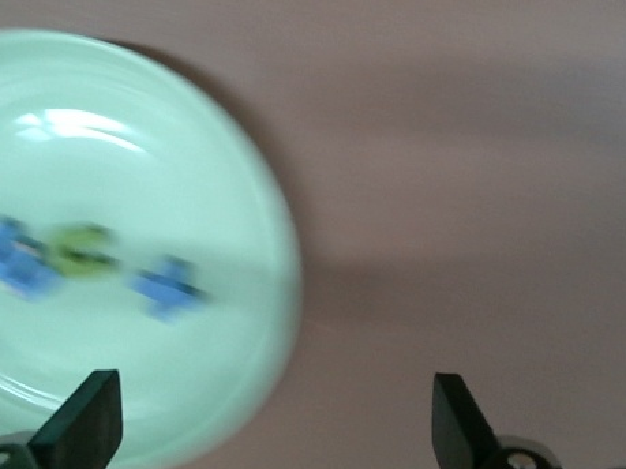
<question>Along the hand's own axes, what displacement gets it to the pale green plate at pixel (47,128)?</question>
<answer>Left 10.5 centimetres, up 8.8 centimetres and forward 7.5 centimetres.</answer>
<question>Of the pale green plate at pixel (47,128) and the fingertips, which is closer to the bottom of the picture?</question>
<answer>The fingertips.</answer>
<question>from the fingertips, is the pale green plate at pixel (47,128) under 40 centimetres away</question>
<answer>Yes.</answer>
